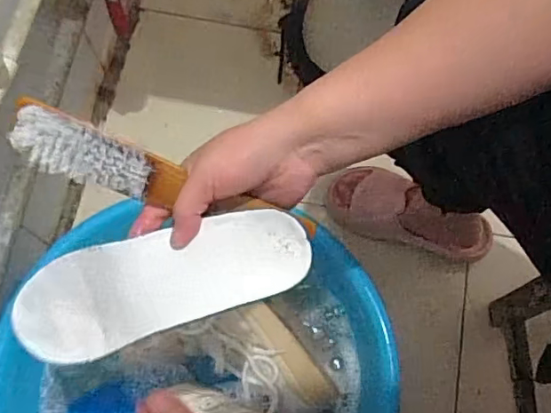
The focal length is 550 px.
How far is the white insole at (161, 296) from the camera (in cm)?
38.3
